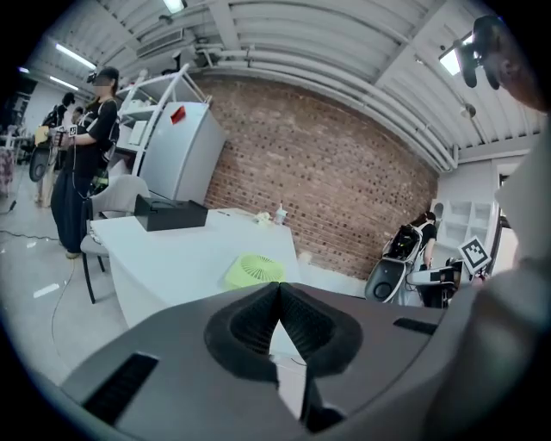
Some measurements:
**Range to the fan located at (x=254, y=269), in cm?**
Depth: 30.0 centimeters.

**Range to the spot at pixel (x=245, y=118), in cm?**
Depth: 132.4 centimeters.

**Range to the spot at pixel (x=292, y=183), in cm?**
Depth: 142.7 centimeters.

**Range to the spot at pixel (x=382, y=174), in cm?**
Depth: 139.3 centimeters.

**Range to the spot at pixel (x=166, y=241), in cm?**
Depth: 29.2 centimeters.

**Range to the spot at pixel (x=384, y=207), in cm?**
Depth: 144.6 centimeters.

